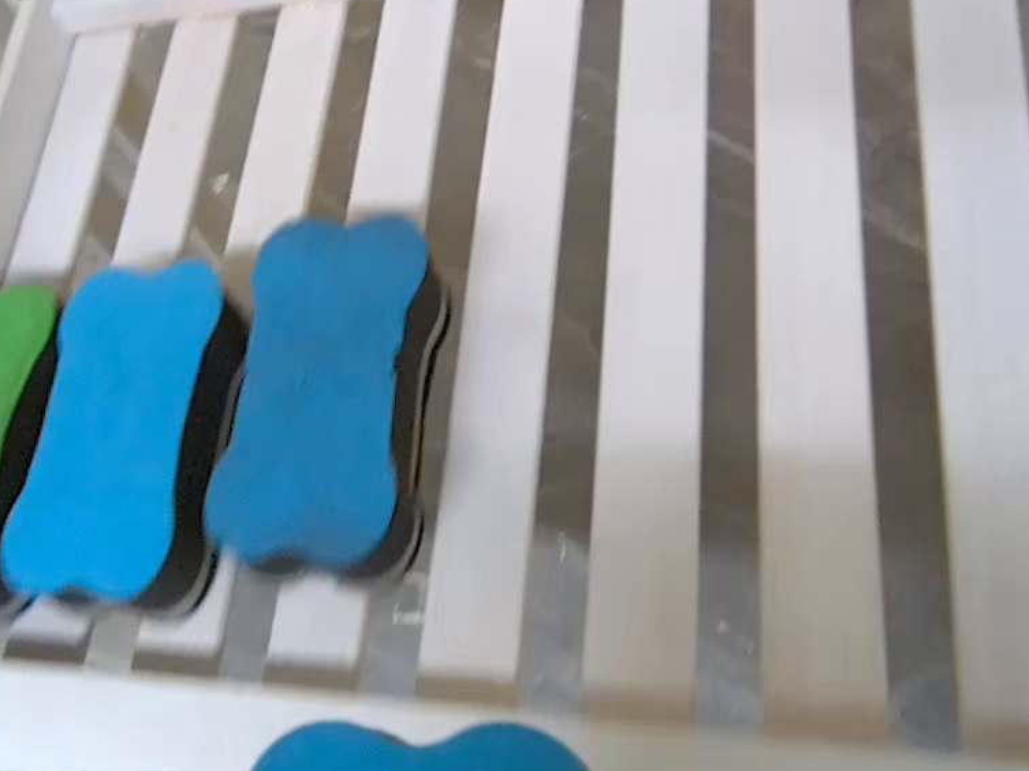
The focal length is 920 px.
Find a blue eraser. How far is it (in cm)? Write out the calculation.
Position in the image: (103, 537)
Endpoints: (100, 601), (148, 272)
Size in pixels = √((148 - 100)² + (601 - 272)²) = 332 px
Actual size ≈ 6.7 cm
Distance from the camera = focal length × actual size / size in pixels = 920 × 6.7 / 332 = 18.6 cm
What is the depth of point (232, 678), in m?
0.182
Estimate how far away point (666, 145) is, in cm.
20.2
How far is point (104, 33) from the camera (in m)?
0.264
